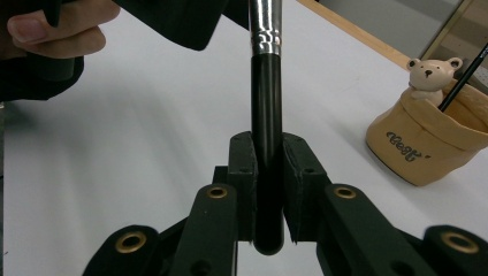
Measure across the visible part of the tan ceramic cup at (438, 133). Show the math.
Physical span ≈ 7.5 cm
Edge pixels: (402, 95), (466, 162)
Span in pixels = √((466 - 402)² + (162 - 95)²) = 93 px
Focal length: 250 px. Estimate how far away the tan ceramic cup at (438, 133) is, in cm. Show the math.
Depth = focal length × physical span / span in pixels = 250 × 7.5 / 93 = 20.2 cm
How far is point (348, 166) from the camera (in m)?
0.245
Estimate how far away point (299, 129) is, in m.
0.271
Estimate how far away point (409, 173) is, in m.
0.230
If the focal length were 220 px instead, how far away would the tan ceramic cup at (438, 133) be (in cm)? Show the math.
Depth = focal length × physical span / span in pixels = 220 × 7.5 / 93 = 17.7 cm
